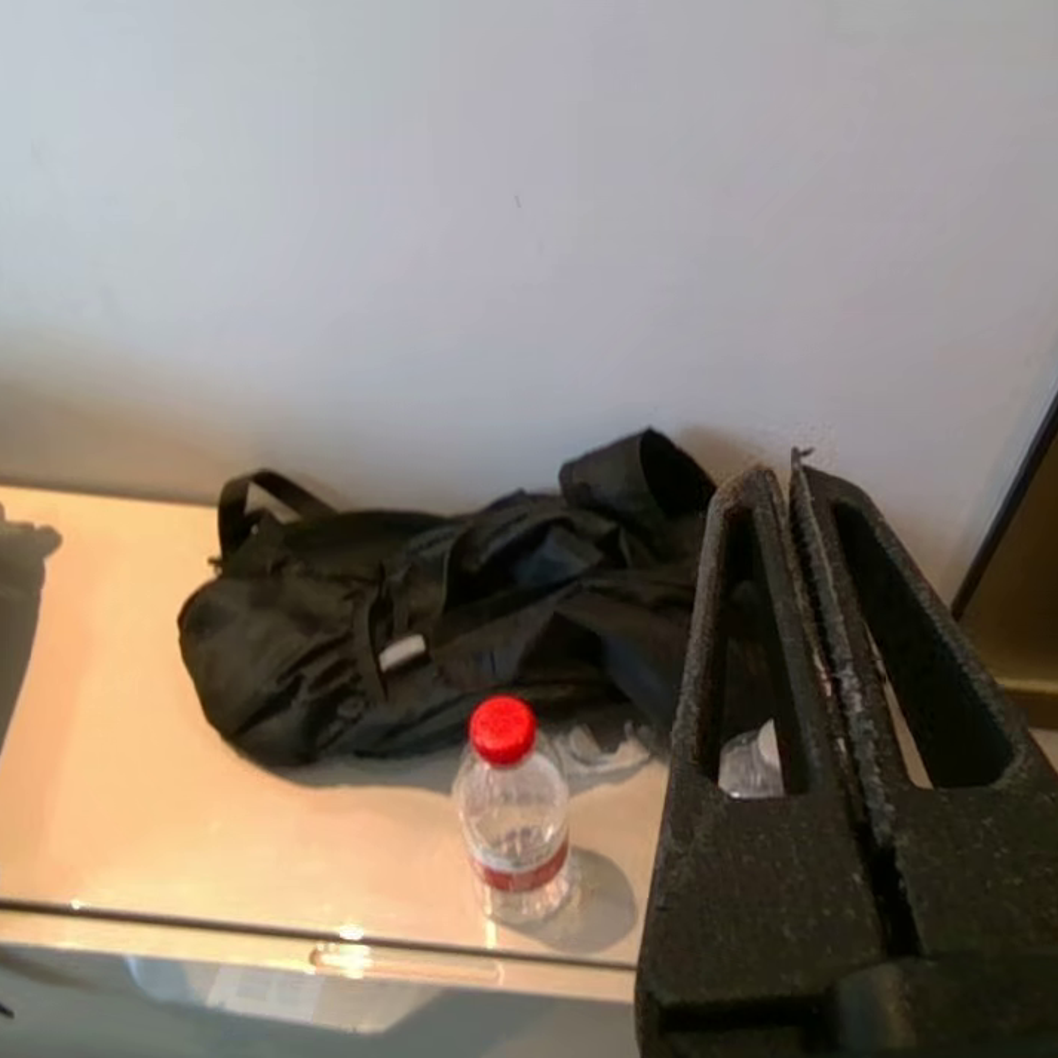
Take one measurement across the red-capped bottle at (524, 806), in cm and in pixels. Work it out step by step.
Actual span ≈ 6.1 cm
Edge pixels: (461, 823), (567, 795)
Apparent span = √((567 − 461)² + (823 − 795)²) = 110 px
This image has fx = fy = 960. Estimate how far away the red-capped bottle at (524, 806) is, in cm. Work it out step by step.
Distance from the camera = focal length × actual span ÷ apparent span = 960 × 6.1 ÷ 110 = 53.2 cm
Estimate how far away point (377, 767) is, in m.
0.73
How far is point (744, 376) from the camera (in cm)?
74.6
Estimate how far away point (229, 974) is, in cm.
65.0
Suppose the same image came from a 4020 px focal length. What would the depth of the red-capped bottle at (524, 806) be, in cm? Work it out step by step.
Distance from the camera = focal length × actual span ÷ apparent span = 4020 × 6.1 ÷ 110 = 222.9 cm
